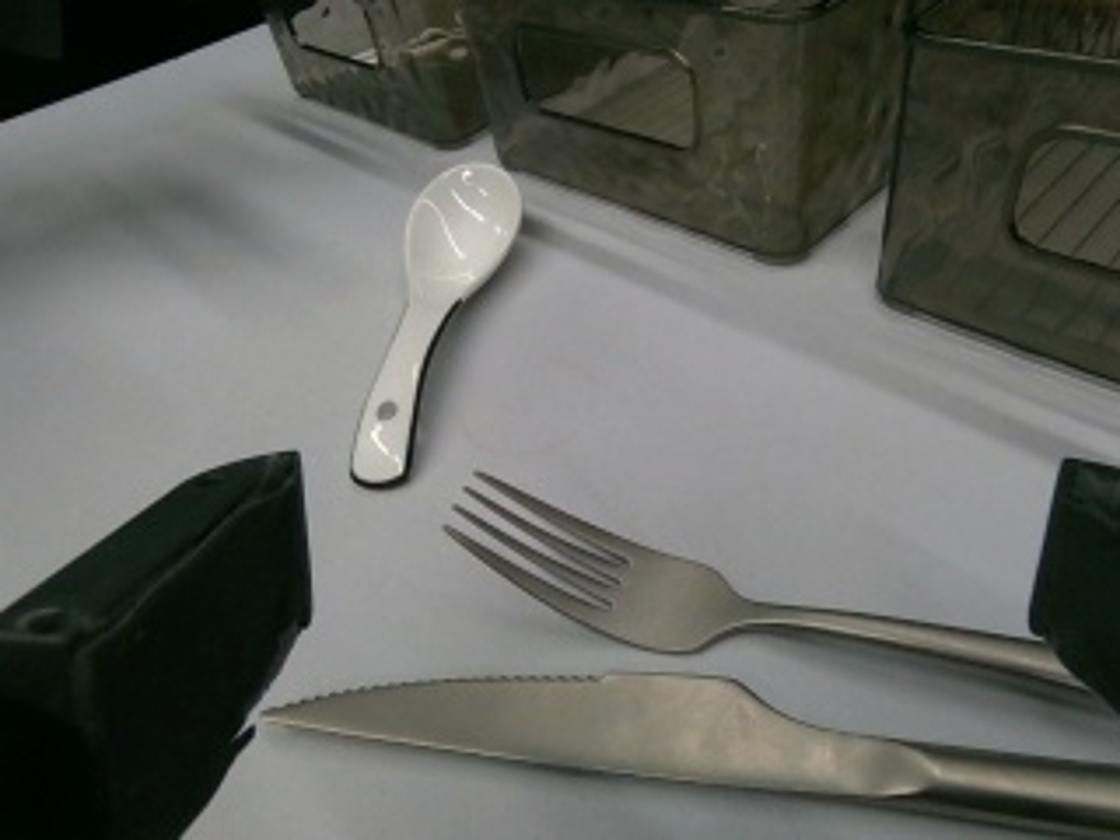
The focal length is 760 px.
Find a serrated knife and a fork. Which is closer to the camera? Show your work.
Serrated knife: at (670, 726), depth ≈ 14.5 cm
Fork: at (638, 593), depth ≈ 16.6 cm
Depths: 14.5 < 16.6
Closer: serrated knife
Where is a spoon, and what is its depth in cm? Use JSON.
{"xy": [470, 208], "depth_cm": 26.8}
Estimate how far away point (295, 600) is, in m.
0.083
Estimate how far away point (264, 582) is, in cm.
7.6
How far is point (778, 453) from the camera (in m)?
0.187
